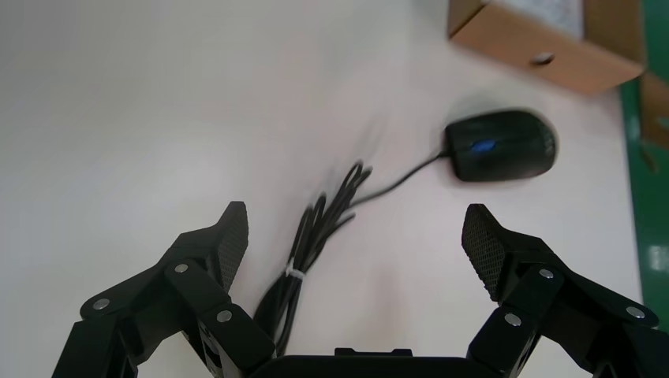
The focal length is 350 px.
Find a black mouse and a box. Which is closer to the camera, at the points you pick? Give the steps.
Black mouse: at (500, 143), depth ≈ 26.3 cm
Box: at (591, 63), depth ≈ 30.1 cm
Compare the depths: 26.3 < 30.1
Closer to the camera: black mouse
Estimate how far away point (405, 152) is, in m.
0.267
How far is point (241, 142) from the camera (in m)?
0.237
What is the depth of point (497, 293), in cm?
12.3
